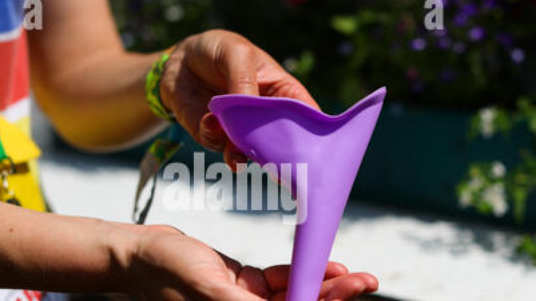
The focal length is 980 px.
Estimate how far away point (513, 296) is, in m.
0.95
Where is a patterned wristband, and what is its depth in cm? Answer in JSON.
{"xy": [157, 88], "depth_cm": 72.8}
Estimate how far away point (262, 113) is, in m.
0.60
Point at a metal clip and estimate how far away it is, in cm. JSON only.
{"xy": [3, 179], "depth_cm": 68.2}
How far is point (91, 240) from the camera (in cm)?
57.5
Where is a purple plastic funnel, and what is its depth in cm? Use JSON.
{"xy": [310, 173], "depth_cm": 61.5}
